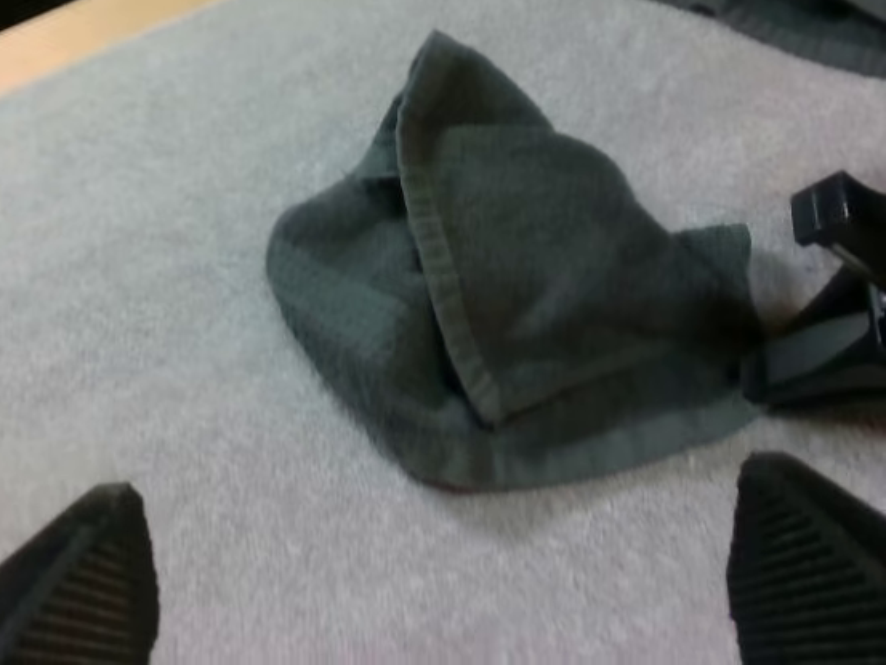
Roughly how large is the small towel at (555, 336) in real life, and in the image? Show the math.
Actual size ≈ 19.6 cm
Opposite edges: (330, 189), (711, 438)
Apparent size = √((711 - 330)² + (438 - 189)²) = 455 px
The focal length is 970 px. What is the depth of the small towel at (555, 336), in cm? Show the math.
Depth = focal length · actual size / apparent size = 970 · 19.6 / 455 = 41.8 cm
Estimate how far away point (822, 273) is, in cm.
43.2
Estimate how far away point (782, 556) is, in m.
0.09
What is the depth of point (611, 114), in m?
0.50
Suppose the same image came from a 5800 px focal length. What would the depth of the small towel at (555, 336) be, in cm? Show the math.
Depth = focal length · actual size / apparent size = 5800 · 19.6 / 455 = 249.8 cm
